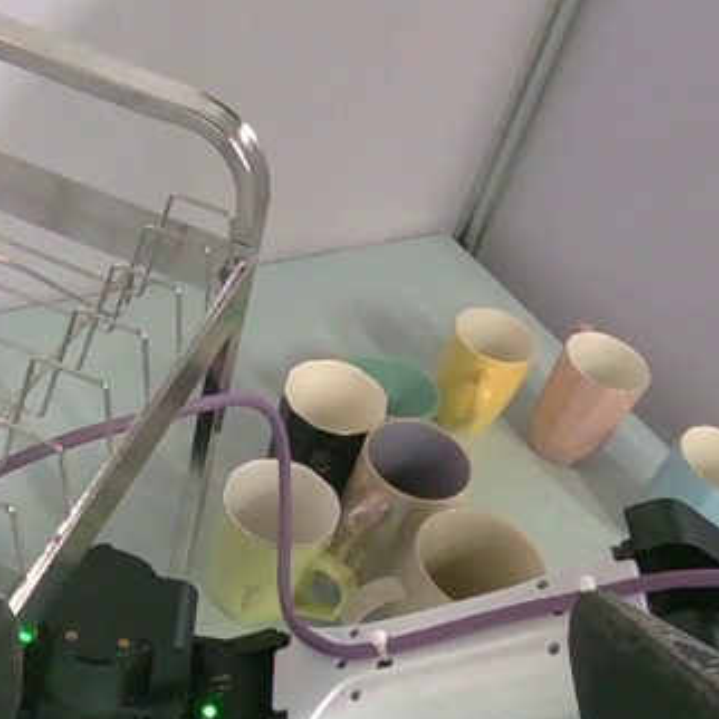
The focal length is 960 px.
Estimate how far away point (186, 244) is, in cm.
40.8
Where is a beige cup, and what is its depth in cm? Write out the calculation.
Position in the image: (592, 385)
Opposite edges: (557, 463), (619, 339)
Size in the image = √((619 − 557)² + (463 − 339)²) = 139 px
Real size ≈ 12.8 cm
Depth = focal length × real size ÷ size in the image = 960 × 12.8 ÷ 139 = 88.4 cm
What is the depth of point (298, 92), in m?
0.901
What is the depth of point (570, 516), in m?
0.888
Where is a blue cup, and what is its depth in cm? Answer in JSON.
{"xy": [711, 474], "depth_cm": 82.7}
